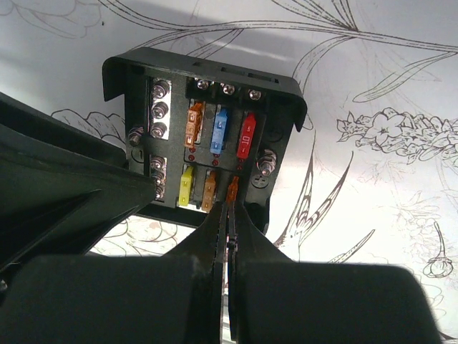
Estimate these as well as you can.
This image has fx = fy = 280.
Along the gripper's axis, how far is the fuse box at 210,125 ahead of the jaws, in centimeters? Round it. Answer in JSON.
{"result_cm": 2}
